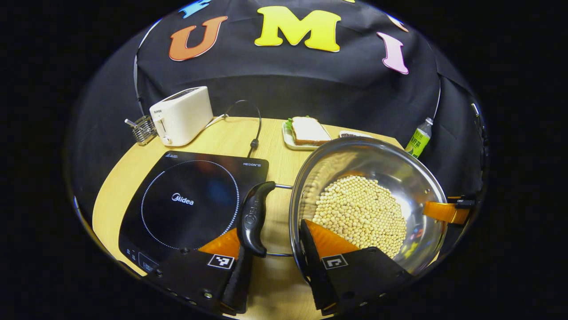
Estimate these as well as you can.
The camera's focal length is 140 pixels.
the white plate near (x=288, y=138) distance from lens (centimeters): 39.2
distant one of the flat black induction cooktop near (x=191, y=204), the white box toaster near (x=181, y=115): white box toaster
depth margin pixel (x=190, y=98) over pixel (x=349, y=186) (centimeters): 10.2
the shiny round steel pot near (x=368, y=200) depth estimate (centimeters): 19.4
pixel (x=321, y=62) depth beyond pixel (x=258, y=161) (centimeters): 14.9
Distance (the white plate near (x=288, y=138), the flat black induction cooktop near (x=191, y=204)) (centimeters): 30.6
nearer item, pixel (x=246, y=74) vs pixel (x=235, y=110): pixel (x=246, y=74)
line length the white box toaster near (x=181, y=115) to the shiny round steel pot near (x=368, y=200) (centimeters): 48.5
